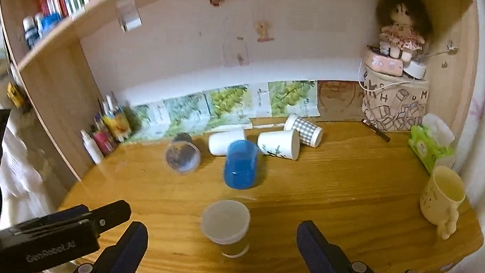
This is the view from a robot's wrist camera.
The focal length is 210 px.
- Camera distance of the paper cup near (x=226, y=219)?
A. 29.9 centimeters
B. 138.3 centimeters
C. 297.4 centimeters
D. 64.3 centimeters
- A
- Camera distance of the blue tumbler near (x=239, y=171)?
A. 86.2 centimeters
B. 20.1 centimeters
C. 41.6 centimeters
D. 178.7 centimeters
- C
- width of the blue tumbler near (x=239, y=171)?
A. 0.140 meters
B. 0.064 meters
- B
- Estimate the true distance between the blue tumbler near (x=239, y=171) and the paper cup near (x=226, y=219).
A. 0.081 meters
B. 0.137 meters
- B
